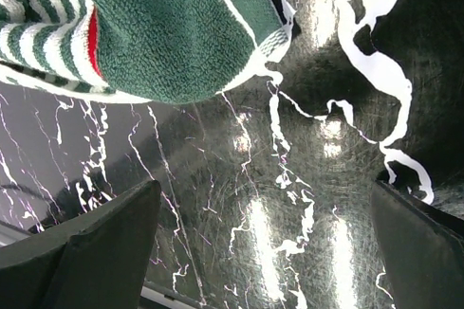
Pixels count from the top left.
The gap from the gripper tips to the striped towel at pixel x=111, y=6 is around 93 mm.
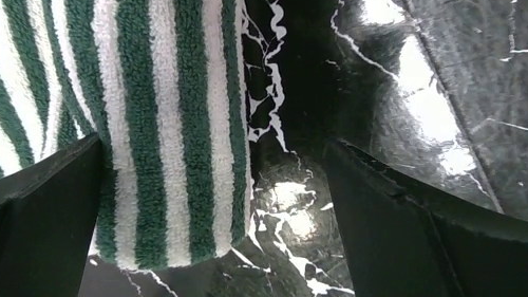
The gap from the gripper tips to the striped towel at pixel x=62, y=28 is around 67 mm.
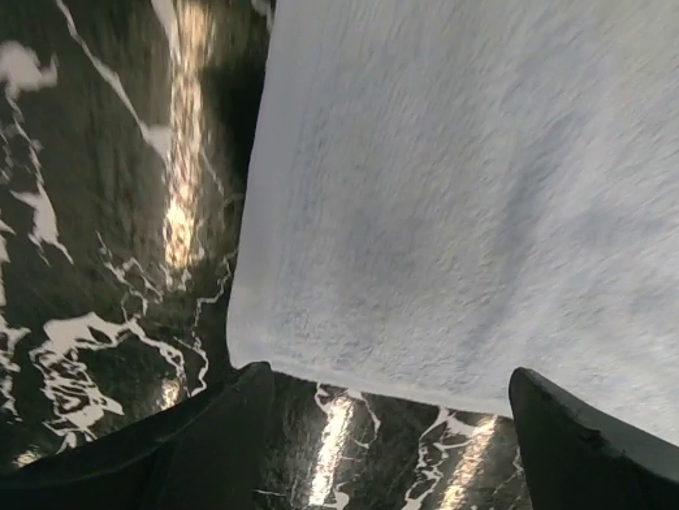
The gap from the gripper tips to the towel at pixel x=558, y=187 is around 79 mm.
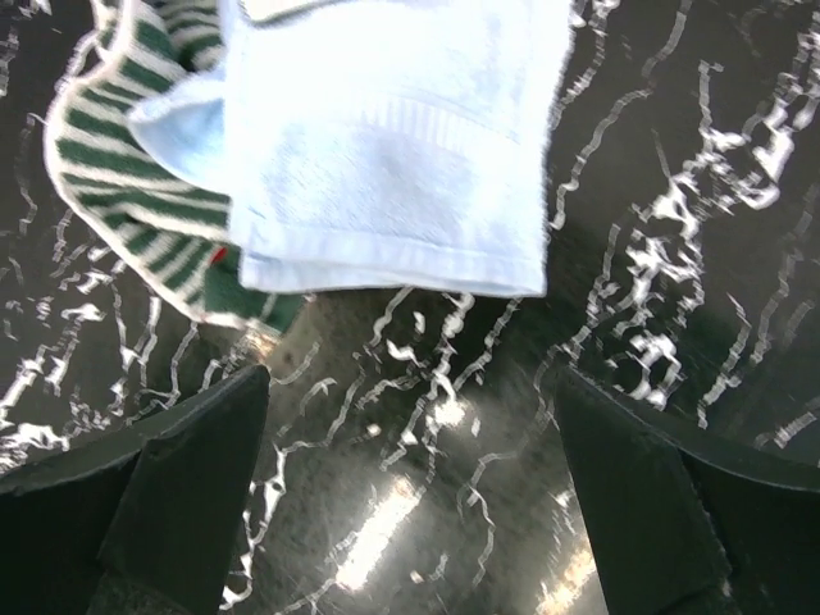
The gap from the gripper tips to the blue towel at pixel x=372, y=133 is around 126 mm.
